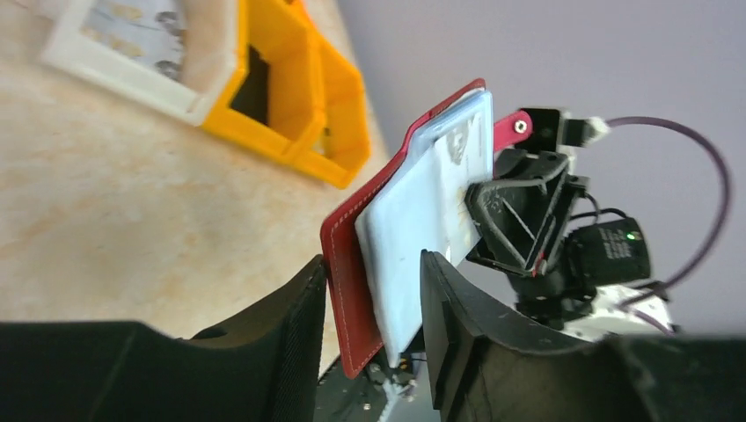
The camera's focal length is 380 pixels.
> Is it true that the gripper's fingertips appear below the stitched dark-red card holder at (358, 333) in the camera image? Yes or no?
no
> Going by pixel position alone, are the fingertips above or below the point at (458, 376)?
above
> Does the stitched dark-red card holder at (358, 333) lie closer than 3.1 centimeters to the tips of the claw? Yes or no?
no
